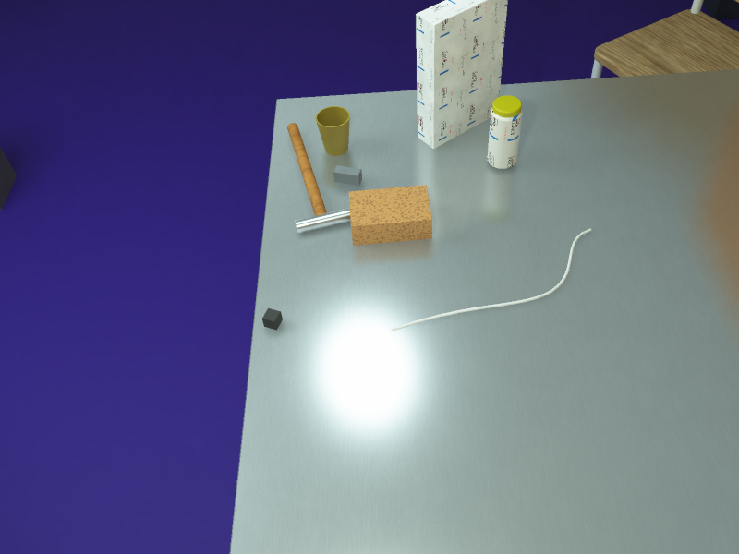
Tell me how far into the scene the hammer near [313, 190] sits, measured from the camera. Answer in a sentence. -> Along the camera's viewing axis, the hammer near [313, 190] is 4.9 ft out.
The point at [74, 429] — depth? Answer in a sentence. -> The point at [74, 429] lies at roughly 6.4 ft from the camera.
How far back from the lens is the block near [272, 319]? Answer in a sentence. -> The camera is separated from the block near [272, 319] by 4.2 ft.
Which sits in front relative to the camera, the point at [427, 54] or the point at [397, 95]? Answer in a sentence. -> Between the point at [397, 95] and the point at [427, 54], the nearer to the camera turns out to be the point at [427, 54].
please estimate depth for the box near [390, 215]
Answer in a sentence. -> The distance from the camera to the box near [390, 215] comes out to 4.6 ft.
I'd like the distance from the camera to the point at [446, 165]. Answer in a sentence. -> From the look of it, the point at [446, 165] is 5.1 ft from the camera.
